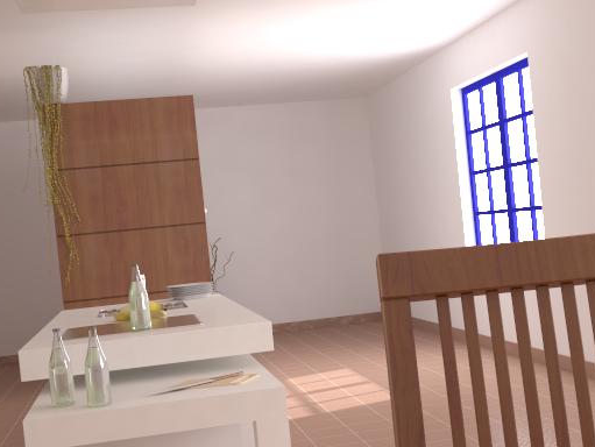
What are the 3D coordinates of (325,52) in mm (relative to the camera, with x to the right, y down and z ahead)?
(229, -1375, 8362)

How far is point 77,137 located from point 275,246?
5110 mm

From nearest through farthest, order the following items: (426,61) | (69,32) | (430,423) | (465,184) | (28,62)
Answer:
(430,423)
(69,32)
(28,62)
(465,184)
(426,61)

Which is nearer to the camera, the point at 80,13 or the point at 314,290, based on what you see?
the point at 80,13

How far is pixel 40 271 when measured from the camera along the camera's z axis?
10.9 meters

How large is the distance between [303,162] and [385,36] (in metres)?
3.67

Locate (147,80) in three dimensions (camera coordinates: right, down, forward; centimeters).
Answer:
(-128, -122, 902)

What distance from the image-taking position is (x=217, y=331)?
3491 mm

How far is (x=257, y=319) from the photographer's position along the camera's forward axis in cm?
365

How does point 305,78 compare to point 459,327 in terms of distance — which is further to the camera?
point 305,78

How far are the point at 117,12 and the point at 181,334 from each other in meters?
3.33

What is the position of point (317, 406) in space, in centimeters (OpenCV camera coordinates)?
(12, 113, 636)

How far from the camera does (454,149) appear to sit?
861cm

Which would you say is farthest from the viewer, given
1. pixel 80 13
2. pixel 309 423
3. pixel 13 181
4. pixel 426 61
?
pixel 13 181

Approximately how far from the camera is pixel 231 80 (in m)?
9.43

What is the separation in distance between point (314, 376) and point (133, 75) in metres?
2.94

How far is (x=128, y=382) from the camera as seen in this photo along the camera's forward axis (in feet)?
11.5

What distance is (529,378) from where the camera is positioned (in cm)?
122

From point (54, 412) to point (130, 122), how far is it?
3637 millimetres

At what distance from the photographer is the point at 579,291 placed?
21.0 feet

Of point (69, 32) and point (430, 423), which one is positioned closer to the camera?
point (430, 423)

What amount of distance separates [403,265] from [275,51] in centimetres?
702

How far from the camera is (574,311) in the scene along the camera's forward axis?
1229 millimetres
